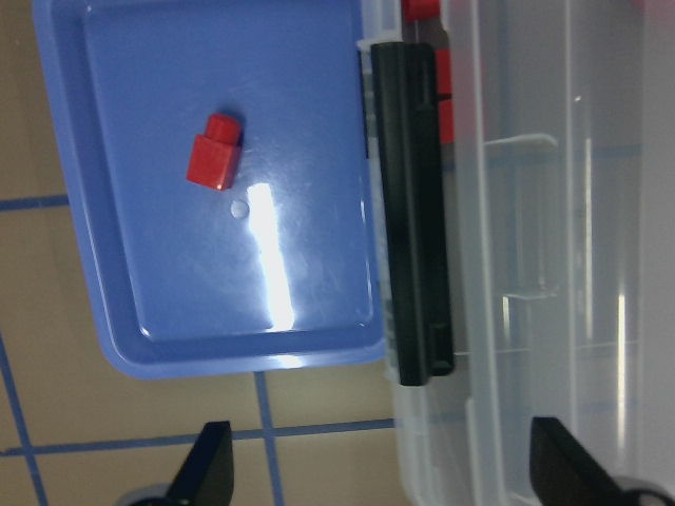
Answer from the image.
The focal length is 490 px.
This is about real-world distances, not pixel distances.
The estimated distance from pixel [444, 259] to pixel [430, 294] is 20mm.
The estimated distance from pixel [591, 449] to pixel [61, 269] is 519mm.
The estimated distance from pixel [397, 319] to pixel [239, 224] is 212mm.
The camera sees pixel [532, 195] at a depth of 414mm.
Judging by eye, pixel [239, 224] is 425mm from the camera.
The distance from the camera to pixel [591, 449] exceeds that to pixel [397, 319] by 207mm.
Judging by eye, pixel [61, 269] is 435mm from the camera.
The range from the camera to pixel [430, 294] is 257mm.
